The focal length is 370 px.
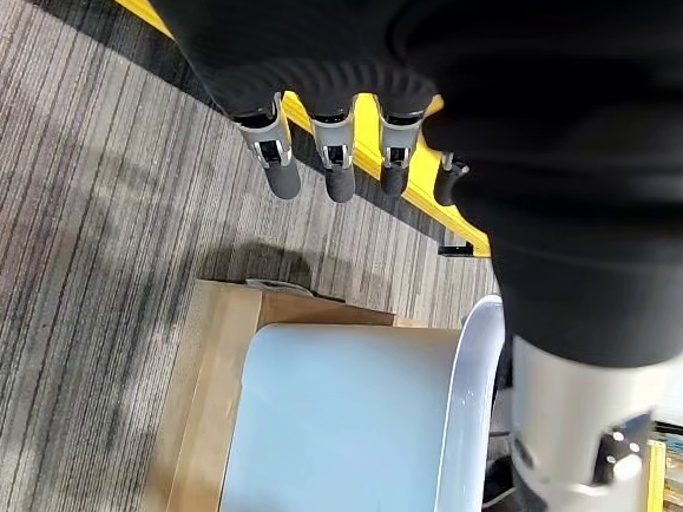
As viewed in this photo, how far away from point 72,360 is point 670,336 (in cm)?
53.5

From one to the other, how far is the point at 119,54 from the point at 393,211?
0.59 metres

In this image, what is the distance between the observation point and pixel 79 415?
17.33 inches

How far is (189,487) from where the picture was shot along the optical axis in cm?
41.7

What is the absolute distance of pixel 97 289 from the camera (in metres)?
0.46

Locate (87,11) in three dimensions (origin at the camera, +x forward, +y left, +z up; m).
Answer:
(0.452, 0.288, 0.279)

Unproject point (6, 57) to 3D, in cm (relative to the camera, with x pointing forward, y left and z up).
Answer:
(40.3, 34.0, 20.2)

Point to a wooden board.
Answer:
(194, 419)

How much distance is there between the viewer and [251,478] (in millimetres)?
352

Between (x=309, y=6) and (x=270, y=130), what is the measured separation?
0.07 metres

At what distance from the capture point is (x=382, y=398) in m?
0.26

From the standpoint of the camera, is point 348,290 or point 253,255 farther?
point 348,290

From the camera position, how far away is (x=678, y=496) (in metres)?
1.28

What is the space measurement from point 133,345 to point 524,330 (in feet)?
1.70

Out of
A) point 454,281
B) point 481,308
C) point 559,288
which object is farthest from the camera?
point 454,281

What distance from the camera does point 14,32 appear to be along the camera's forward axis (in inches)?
16.04

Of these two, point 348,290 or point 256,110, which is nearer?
point 256,110

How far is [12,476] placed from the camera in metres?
0.40
